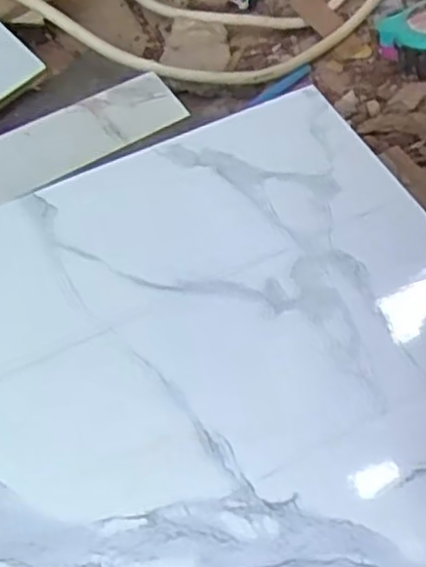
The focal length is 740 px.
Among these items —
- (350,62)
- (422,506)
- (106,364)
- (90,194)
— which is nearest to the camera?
(422,506)

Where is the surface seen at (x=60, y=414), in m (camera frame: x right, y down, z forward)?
(-0.064, 0.055, 0.306)

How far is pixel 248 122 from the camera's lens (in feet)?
1.317

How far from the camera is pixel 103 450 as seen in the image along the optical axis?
298 mm

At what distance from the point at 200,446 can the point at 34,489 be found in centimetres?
6.9

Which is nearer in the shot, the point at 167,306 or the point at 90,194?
the point at 167,306

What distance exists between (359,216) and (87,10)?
0.362 meters

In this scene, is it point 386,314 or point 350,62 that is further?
point 350,62

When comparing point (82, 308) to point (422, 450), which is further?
point (82, 308)

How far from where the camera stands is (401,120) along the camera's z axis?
536 mm

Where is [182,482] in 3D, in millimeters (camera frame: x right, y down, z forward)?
(-12, 80, 292)

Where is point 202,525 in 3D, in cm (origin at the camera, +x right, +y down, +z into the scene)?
(-0.4, 9.4, 28.3)

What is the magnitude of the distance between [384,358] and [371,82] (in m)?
0.310

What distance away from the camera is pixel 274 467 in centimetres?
29.7

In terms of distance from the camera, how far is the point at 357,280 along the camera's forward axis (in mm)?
347

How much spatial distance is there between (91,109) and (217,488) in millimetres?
289

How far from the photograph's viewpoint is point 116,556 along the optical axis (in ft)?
0.904

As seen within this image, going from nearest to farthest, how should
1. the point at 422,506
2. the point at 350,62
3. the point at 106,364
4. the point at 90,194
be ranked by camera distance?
the point at 422,506 → the point at 106,364 → the point at 90,194 → the point at 350,62

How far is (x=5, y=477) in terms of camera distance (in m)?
0.290

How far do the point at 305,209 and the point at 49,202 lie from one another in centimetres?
12.8

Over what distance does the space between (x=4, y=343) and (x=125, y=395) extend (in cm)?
6.2

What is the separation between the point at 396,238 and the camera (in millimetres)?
359

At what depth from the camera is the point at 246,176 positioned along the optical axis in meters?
0.379
